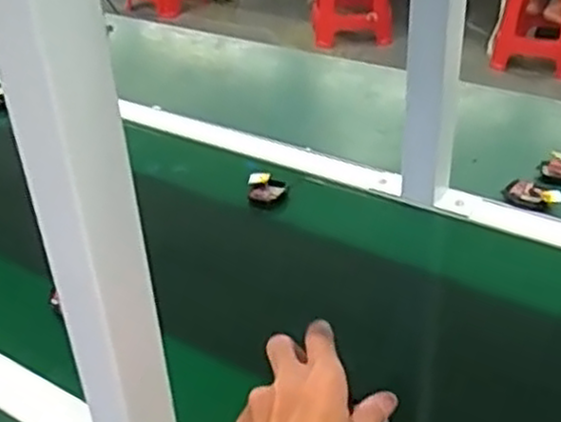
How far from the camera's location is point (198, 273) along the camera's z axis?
819 millimetres

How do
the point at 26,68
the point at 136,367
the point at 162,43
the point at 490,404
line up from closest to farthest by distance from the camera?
the point at 26,68
the point at 136,367
the point at 490,404
the point at 162,43

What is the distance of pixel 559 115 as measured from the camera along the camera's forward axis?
1021 millimetres

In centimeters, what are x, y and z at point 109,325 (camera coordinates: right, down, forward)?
(-9.7, 6.5, 42.9)

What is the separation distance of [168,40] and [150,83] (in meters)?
0.14

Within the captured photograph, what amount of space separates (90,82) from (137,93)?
0.80 metres

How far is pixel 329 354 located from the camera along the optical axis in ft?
1.56

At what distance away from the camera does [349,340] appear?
2.965 feet

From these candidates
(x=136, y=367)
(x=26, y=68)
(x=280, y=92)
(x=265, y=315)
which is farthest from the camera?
(x=280, y=92)

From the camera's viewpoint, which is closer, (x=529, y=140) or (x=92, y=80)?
(x=92, y=80)

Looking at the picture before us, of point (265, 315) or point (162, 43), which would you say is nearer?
point (265, 315)

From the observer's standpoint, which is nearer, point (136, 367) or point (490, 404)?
point (136, 367)

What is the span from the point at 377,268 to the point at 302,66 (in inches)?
14.87

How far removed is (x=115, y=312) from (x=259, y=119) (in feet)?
2.41

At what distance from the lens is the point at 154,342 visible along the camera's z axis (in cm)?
46.2

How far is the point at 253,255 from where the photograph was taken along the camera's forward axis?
838 mm

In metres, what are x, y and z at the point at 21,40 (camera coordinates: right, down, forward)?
(-0.117, -0.077, 0.347)

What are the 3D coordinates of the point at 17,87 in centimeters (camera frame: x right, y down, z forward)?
(-12.6, -5.9, 36.7)

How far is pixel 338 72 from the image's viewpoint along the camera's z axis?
3.610ft

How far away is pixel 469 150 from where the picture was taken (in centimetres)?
89.8

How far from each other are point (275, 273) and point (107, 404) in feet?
1.30

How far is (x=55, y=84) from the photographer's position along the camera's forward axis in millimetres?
354

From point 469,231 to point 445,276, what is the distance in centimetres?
6.7
